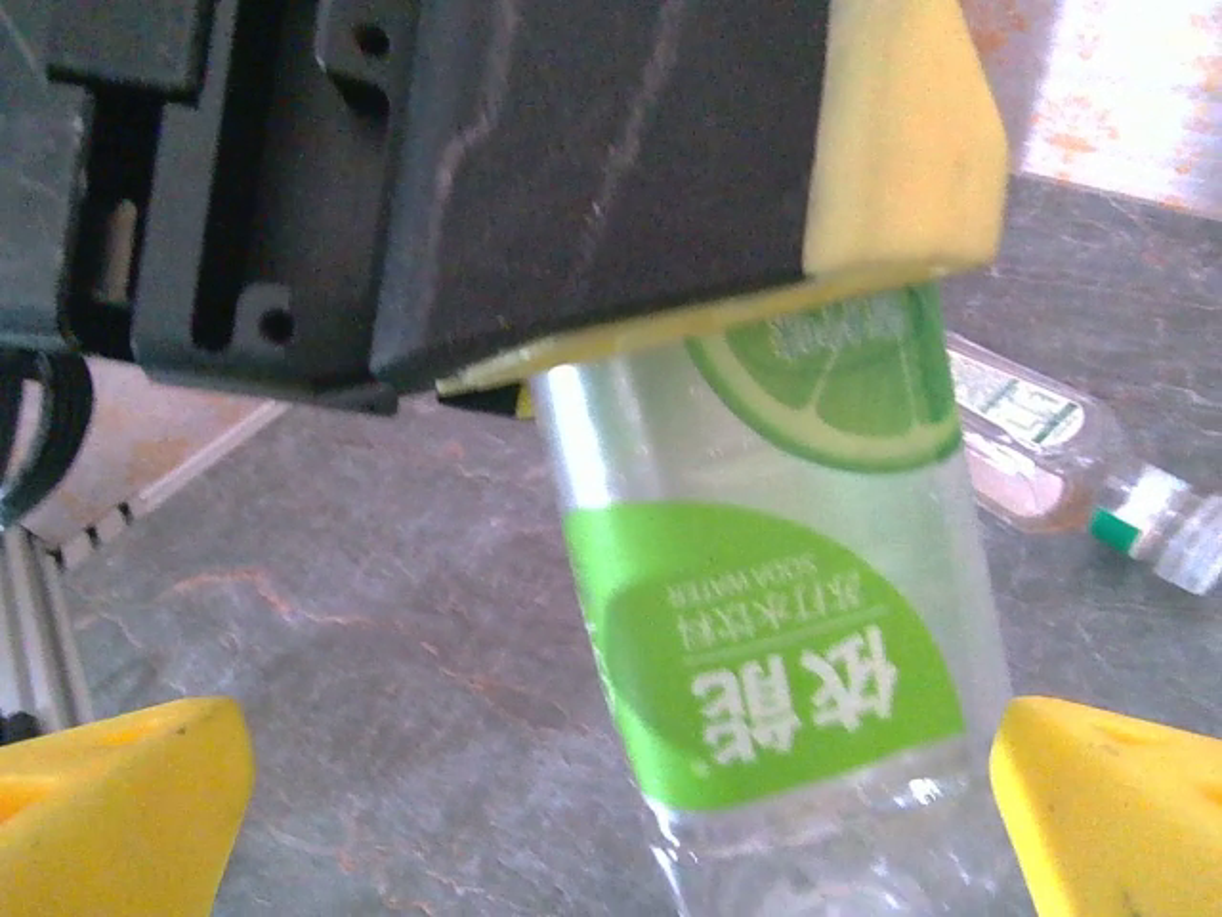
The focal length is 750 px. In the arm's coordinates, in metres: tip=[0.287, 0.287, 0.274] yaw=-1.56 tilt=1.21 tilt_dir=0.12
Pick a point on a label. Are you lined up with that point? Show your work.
Label: pixel (774, 660)
Spot straight below the gripper: (624, 737)
Offset right in the image ~ 0.020 m
Offset up in the image ~ 0.006 m
Image right, in the arm's axes = (cos(yaw), sin(yaw)) = (cos(-1.56), sin(-1.56)) = (0.011, -1.000)
Image up, in the arm's axes = (-sin(yaw), cos(yaw)) = (1.000, 0.011)
Move = offset right * image right + offset up * image up = 0.020 * (0.011, -1.000) + 0.006 * (1.000, 0.011) = (0.006, -0.020) m
New position = tip + move = (0.287, 0.287) + (0.006, -0.020) = (0.293, 0.267) m
Length of the move = sqrt(0.006**2 + (-0.020)**2) = 0.021 m
Lined up (within 0.02 m)? 0.021 >= 0.02, so no
